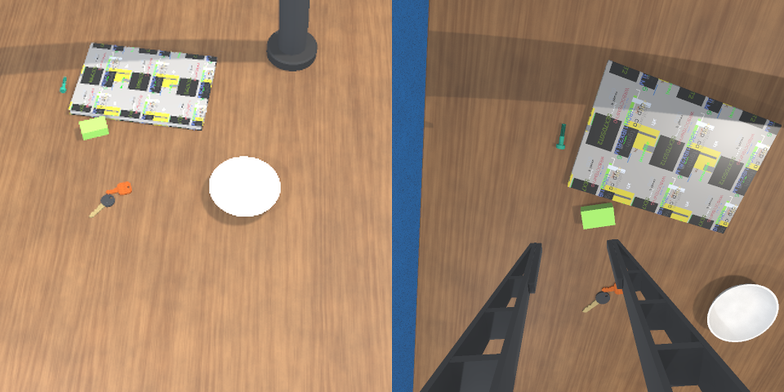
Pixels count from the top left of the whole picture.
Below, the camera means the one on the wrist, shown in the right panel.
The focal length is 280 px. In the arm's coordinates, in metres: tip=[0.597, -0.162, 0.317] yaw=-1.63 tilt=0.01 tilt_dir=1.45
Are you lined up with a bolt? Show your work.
Bolt: pixel (561, 137)
Spot straight below the gripper: (572, 149)
Offset right in the picture ≈ -0.014 m
Offset up in the picture ≈ 0.016 m
Picture right, in the arm's axes = (cos(yaw), sin(yaw)) = (cos(-1.63), sin(-1.63)) = (-0.059, -0.998)
Picture up, in the arm's axes = (-sin(yaw), cos(yaw)) = (0.998, -0.059)
Move = offset right × picture right + offset up × picture up = -0.014 × (-0.059, -0.998) + 0.016 × (0.998, -0.059) = (0.017, 0.013) m
New position = tip + move = (0.597, -0.162) + (0.017, 0.013) = (0.614, -0.149) m
Length of the move = √(0.017² + 0.013²) = 0.021 m
Lined up (within 0.02 m)? 0.021 ≥ 0.02, so no
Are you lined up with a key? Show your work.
Key: pixel (613, 289)
Spot straight below the gripper: (572, 149)
Offset right in the picture ≈ 0.053 m
Offset up in the picture ≈ -0.218 m
Picture right, in the arm's axes = (cos(yaw), sin(yaw)) = (cos(-1.63), sin(-1.63)) = (-0.059, -0.998)
Picture up, in the arm's axes = (-sin(yaw), cos(yaw)) = (0.998, -0.059)
Move = offset right × picture right + offset up × picture up = 0.053 × (-0.059, -0.998) + (-0.218) × (0.998, -0.059) = (-0.221, -0.040) m
New position = tip + move = (0.597, -0.162) + (-0.221, -0.040) = (0.376, -0.202) m
Length of the move = √((-0.221)² + (-0.040)²) = 0.225 m
Lined up (within 0.02 m)? 0.225 ≥ 0.02, so no
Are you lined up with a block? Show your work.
Block: pixel (598, 216)
Spot straight below the gripper: (572, 149)
Offset right in the picture ≈ 0.030 m
Offset up in the picture ≈ -0.088 m
Picture right, in the arm's axes = (cos(yaw), sin(yaw)) = (cos(-1.63), sin(-1.63)) = (-0.059, -0.998)
Picture up, in the arm's axes = (-sin(yaw), cos(yaw)) = (0.998, -0.059)
Move = offset right × picture right + offset up × picture up = 0.030 × (-0.059, -0.998) + (-0.088) × (0.998, -0.059) = (-0.090, -0.025) m
New position = tip + move = (0.597, -0.162) + (-0.090, -0.025) = (0.507, -0.187) m
Length of the move = √((-0.090)² + (-0.025)²) = 0.093 m
Lined up (within 0.02 m)? 0.093 ≥ 0.02, so no
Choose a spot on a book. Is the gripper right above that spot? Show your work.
Book: pixel (669, 149)
Spot straight below the gripper: (572, 149)
Offset right in the picture ≈ 0.121 m
Offset up in the picture ≈ -0.003 m
Picture right, in the arm's axes = (cos(yaw), sin(yaw)) = (cos(-1.63), sin(-1.63)) = (-0.059, -0.998)
Picture up, in the arm's axes = (-sin(yaw), cos(yaw)) = (0.998, -0.059)
Move = offset right × picture right + offset up × picture up = 0.121 × (-0.059, -0.998) + (-0.003) × (0.998, -0.059) = (-0.010, -0.121) m
New position = tip + move = (0.597, -0.162) + (-0.010, -0.121) = (0.587, -0.283) m
Length of the move = √((-0.010)² + (-0.121)²) = 0.121 m
Lined up (within 0.02 m)? 0.121 ≥ 0.02, so no
